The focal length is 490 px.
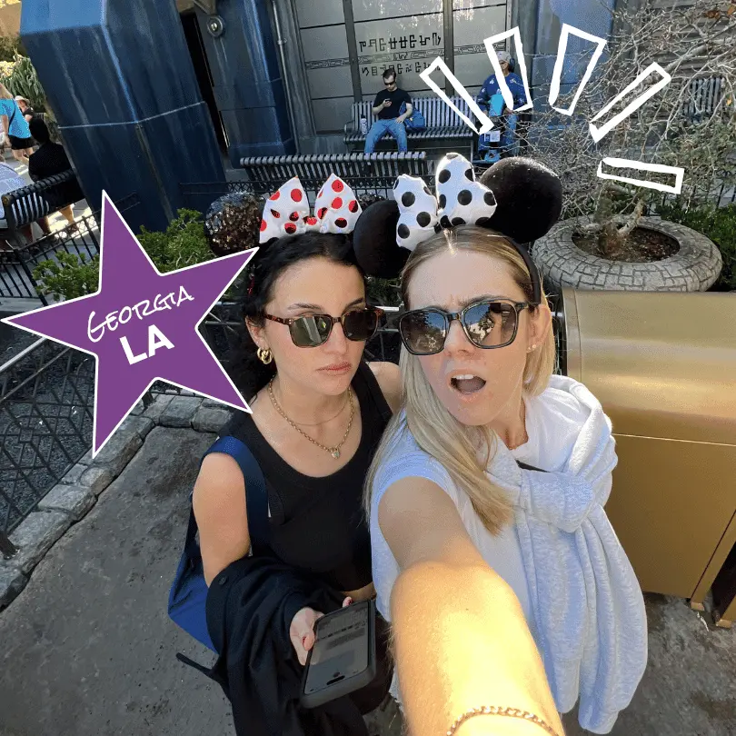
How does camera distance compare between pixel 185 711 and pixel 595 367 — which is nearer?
pixel 595 367

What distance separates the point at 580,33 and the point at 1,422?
645 centimetres

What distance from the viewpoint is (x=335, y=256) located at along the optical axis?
1663 millimetres

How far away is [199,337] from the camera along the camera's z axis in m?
2.04

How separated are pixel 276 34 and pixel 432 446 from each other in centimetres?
1115

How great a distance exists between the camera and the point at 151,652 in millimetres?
2830

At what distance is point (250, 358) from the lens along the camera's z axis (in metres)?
2.00

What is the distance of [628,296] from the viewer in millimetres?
2133

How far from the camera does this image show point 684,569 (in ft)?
7.89

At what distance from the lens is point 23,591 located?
3.26 metres

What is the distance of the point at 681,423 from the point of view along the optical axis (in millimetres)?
1859

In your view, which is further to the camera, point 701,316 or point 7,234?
point 7,234

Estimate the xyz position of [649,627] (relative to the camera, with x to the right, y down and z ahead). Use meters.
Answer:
(1.54, 1.42, 2.67)

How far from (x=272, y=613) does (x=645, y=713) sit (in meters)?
1.96

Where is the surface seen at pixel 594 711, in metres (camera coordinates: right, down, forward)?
(0.89, 1.35, 1.92)

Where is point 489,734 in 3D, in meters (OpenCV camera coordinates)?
(0.19, 0.56, 0.75)

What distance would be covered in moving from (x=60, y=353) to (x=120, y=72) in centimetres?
461

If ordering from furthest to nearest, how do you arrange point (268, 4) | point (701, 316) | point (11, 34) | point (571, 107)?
point (11, 34) > point (268, 4) > point (571, 107) > point (701, 316)

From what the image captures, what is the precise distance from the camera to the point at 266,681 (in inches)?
66.8

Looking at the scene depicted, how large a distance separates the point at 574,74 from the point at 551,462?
324 inches

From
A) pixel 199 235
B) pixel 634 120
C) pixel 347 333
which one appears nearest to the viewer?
pixel 347 333

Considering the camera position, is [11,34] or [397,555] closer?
[397,555]

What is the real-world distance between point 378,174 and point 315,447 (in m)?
7.22
